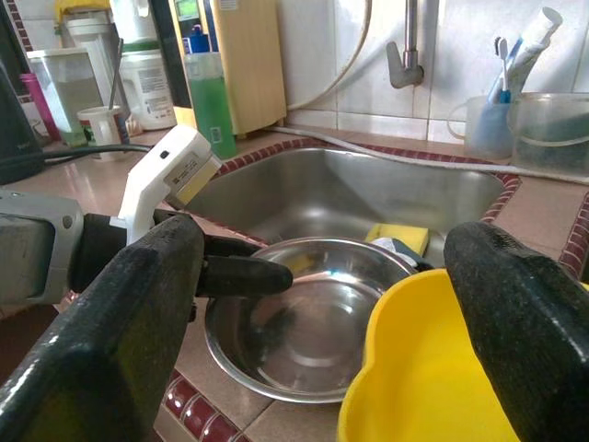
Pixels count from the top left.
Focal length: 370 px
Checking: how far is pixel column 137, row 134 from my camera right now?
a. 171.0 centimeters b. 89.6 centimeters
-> b
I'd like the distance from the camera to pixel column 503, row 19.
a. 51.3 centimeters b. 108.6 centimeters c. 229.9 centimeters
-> a
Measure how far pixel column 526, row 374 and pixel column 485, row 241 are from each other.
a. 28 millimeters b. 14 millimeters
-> a
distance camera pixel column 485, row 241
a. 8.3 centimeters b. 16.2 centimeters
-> a
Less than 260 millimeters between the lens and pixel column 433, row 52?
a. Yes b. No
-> b
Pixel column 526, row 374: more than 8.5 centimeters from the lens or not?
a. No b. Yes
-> a
